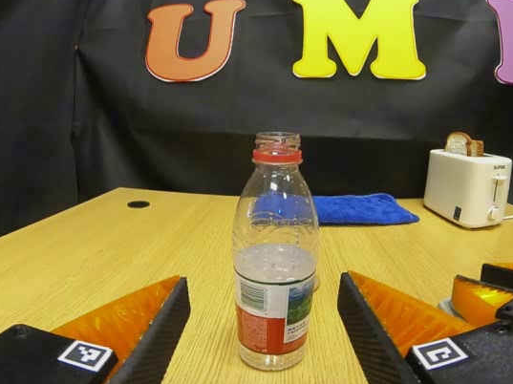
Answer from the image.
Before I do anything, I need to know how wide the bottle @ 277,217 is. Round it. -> about 5 centimeters
